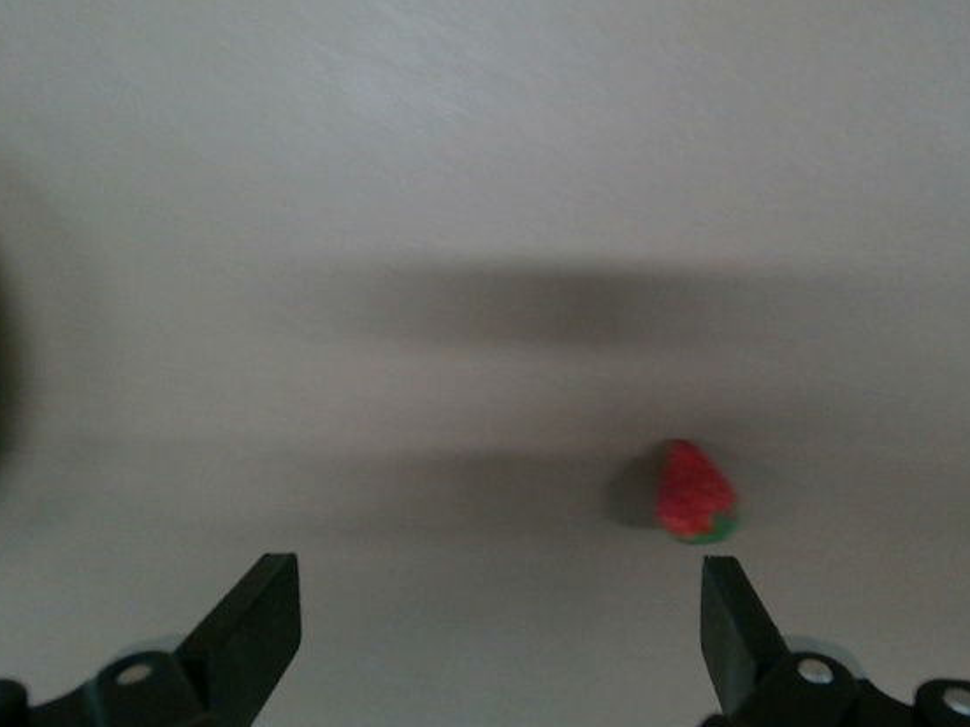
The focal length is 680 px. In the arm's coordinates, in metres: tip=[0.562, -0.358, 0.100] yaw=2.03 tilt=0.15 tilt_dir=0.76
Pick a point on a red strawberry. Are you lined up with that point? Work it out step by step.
Red strawberry: at (693, 497)
Where the gripper would land: (506, 408)
Offset right in the image ≈ 0.069 m
Offset up in the image ≈ -0.029 m
Image right, in the arm's axes = (cos(yaw), sin(yaw)) = (cos(2.03), sin(2.03)) = (-0.443, 0.896)
Image up, in the arm's axes = (-sin(yaw), cos(yaw)) = (-0.896, -0.443)
Move = offset right × image right + offset up × image up = 0.069 × (-0.443, 0.896) + (-0.029) × (-0.896, -0.443) = (-0.005, 0.075) m
Goal = tip + move = (0.562, -0.358) + (-0.005, 0.075) = (0.557, -0.283) m
Distance to move = √((-0.005)² + 0.075²) = 0.075 m
Lined up (within 0.02 m)? 0.075 ≥ 0.02, so no
